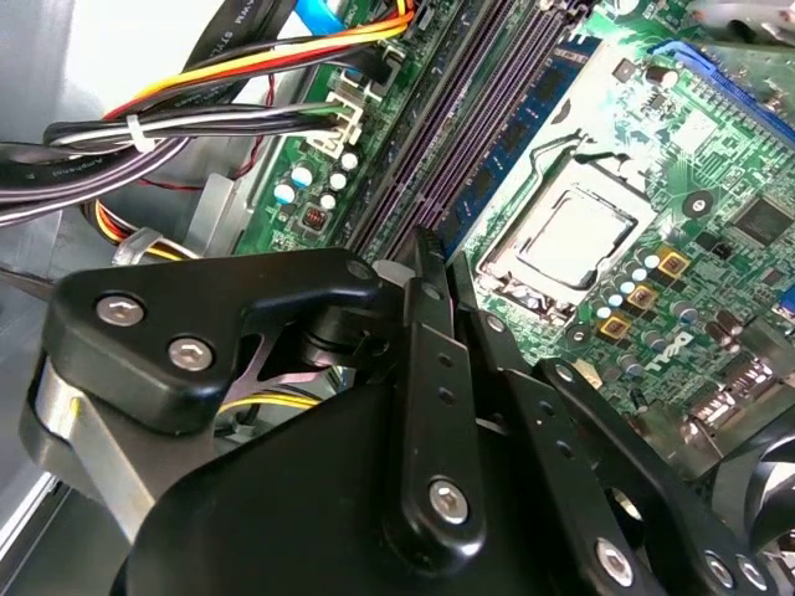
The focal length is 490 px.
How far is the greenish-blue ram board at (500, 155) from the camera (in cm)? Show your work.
Physical span: about 7.3 cm
Endpoints: (443, 239), (581, 40)
Span in pixels = sqrt((581 - 443)^2 + (239 - 40)^2) = 242 px
Distance from the camera = focal length * physical span / span in pixels = 490 * 7.3 / 242 = 14.8 cm
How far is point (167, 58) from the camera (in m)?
0.182
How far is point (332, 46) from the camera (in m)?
0.126
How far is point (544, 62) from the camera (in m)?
0.166
